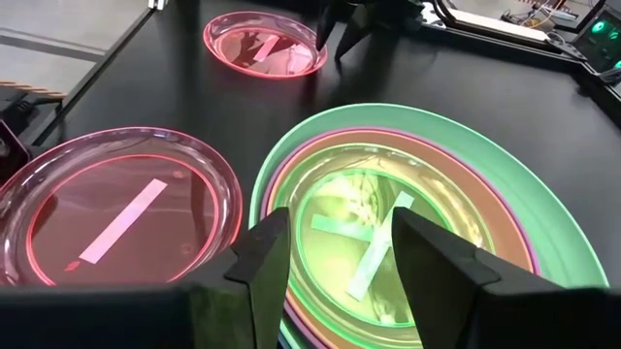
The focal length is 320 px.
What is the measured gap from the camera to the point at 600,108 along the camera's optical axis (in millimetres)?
505

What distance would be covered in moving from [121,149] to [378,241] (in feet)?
0.725

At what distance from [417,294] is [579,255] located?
0.227 meters

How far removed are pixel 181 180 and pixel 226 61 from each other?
18.2 cm

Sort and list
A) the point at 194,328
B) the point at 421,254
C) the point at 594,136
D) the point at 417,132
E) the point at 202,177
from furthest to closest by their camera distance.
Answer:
the point at 594,136, the point at 417,132, the point at 202,177, the point at 421,254, the point at 194,328

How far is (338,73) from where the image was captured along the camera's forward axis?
41.4cm

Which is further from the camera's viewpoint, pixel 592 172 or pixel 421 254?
pixel 592 172

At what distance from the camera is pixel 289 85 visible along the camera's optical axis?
373mm

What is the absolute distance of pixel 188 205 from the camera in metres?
0.241

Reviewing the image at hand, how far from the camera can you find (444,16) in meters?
0.561

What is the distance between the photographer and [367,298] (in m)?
0.213

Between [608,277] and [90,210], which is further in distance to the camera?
[608,277]

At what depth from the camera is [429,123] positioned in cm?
30.6

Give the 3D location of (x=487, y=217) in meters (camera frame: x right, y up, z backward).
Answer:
(0.146, -0.035, -0.257)

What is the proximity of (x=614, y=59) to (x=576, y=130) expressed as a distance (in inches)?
132.37

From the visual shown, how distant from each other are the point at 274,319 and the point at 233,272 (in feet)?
0.080

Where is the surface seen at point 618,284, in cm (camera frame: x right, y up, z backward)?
(27.1, -9.6, -27.3)

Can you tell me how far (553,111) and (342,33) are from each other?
34.0 cm

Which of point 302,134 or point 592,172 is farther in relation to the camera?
point 592,172

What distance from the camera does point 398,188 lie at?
272 mm

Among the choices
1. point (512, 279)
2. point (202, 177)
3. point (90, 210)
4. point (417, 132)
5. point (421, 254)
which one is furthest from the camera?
point (417, 132)

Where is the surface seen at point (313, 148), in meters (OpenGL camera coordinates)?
(0.003, 0.021, -0.258)

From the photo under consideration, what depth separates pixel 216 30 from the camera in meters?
0.416
